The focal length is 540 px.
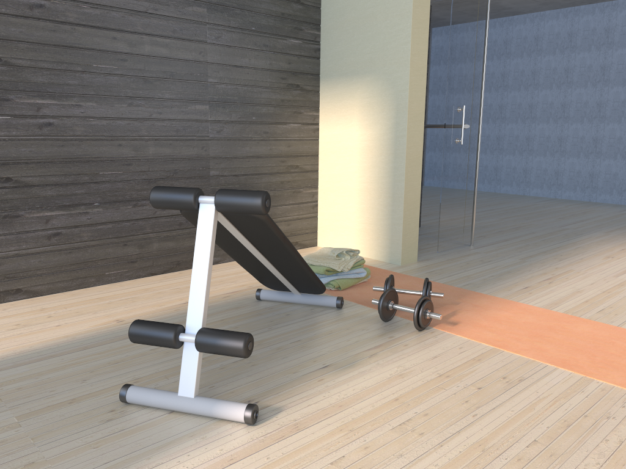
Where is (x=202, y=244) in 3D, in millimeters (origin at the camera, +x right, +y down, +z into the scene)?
(-384, 35, 1874)

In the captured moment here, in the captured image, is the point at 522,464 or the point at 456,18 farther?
the point at 456,18

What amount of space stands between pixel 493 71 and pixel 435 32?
4.59m

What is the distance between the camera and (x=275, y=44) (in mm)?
3972

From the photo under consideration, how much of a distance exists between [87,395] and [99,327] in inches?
28.2

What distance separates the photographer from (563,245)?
4756 millimetres

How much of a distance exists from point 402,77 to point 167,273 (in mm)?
2085

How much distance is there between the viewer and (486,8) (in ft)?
14.0

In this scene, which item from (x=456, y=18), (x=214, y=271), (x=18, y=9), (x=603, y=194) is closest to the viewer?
(x=18, y=9)

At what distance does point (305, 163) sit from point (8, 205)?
7.12 ft

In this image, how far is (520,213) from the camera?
21.8 feet

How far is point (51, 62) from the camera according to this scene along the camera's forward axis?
9.71 ft

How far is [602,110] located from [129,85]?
6.86 metres

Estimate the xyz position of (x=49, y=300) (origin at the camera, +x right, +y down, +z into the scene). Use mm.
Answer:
(-1478, 368, 3038)

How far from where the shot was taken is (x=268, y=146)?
4066 mm

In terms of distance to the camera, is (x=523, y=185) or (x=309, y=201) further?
(x=523, y=185)

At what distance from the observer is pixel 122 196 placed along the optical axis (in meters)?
3.35

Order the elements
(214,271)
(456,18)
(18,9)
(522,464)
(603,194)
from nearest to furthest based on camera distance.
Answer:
(522,464)
(18,9)
(214,271)
(456,18)
(603,194)

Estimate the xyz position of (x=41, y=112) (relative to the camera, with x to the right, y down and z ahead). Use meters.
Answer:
(-1.48, -0.67, 2.96)

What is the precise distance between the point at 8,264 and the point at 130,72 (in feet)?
4.28

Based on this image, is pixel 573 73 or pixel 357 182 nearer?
pixel 357 182

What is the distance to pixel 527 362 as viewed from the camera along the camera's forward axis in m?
2.29

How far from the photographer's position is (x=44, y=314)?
2.81m
